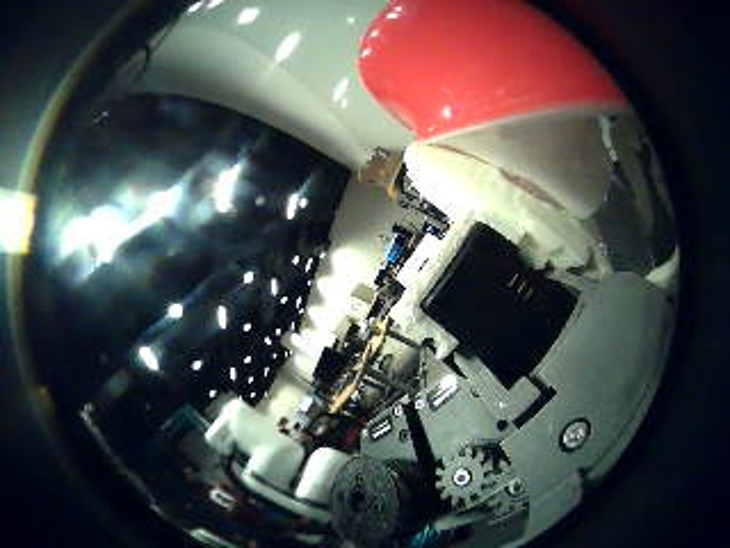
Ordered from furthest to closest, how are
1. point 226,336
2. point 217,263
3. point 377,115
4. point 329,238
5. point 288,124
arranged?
point 329,238 > point 226,336 > point 217,263 > point 288,124 > point 377,115

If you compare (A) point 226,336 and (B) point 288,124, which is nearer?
(B) point 288,124

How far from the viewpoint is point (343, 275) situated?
6.075 m

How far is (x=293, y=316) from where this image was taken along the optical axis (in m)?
6.445

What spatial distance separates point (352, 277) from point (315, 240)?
1752mm

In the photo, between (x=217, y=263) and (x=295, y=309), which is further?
(x=295, y=309)

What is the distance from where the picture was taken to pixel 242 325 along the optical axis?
4129 millimetres

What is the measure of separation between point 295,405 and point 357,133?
7667 millimetres

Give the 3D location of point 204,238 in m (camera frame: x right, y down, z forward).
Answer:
(-2.789, -0.563, 2.349)

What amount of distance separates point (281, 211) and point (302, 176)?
3.244 ft

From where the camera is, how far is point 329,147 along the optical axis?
2.908 meters

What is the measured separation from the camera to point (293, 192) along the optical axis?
3844mm

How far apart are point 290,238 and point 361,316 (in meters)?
3.399

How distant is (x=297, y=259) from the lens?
17.096 feet

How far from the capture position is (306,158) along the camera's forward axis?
3.616 meters

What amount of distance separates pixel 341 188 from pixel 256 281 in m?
3.950

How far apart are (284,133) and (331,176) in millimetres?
2215

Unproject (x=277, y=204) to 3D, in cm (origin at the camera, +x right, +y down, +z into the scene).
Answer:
(-194.3, -151.3, 358.4)

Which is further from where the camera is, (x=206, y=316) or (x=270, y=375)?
(x=270, y=375)

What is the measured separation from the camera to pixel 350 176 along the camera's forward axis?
5.659 meters

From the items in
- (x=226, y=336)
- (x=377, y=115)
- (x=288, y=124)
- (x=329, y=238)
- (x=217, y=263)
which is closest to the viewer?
(x=377, y=115)

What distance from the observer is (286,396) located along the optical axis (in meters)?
5.297

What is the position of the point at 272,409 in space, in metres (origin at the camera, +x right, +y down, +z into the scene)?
(-3.300, 5.144, 4.804)
